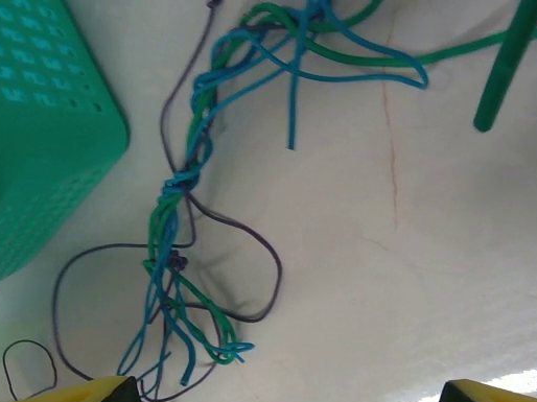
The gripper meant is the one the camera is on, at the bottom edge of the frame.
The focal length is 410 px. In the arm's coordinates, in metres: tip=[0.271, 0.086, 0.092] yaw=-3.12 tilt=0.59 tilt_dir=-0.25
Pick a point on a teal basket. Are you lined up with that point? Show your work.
Teal basket: pixel (40, 129)
Spot straight below the gripper: (403, 282)
Gap right in the image ≈ -0.138 m
Gap up in the image ≈ 0.056 m
Image right, in the arm's axes = (cos(yaw), sin(yaw)) = (cos(-3.12), sin(-3.12)) = (-1.000, -0.022)
Image up, in the arm's axes = (-sin(yaw), cos(yaw)) = (0.022, -1.000)
Move = gap right × image right + gap up × image up = -0.138 × (-1.000, -0.022) + 0.056 × (0.022, -1.000) = (0.139, -0.053) m
Goal = tip + move = (0.271, 0.086) + (0.139, -0.053) = (0.410, 0.033) m
Distance to move = √(0.139² + (-0.053)²) = 0.149 m
Lined up (within 0.02 m)? 0.149 ≥ 0.02, so no
